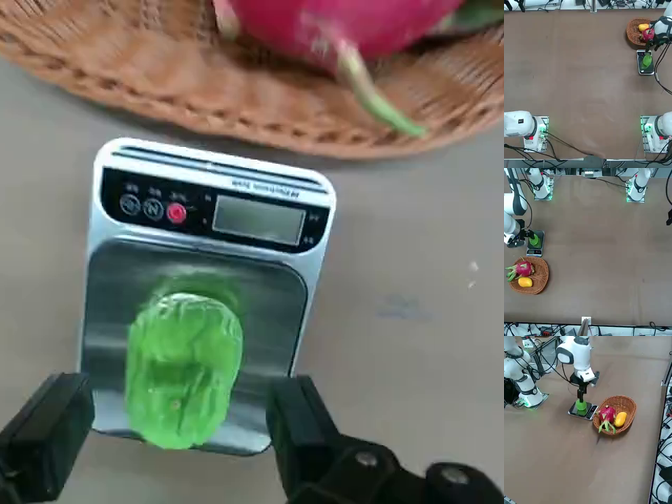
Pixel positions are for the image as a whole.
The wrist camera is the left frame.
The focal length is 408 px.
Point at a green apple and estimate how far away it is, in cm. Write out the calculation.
Pixel: (182, 368)
Edge pixels: (178, 448), (188, 293)
Span in pixels = √((188 - 178)² + (448 - 293)²) = 155 px
Physical span ≈ 7.9 cm
Depth = focal length × physical span / span in pixels = 408 × 7.9 / 155 = 20.8 cm
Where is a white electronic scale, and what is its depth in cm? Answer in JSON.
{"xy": [213, 212], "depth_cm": 24.9}
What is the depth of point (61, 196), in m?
0.268
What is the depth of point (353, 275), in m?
0.276
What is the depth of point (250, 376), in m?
0.275
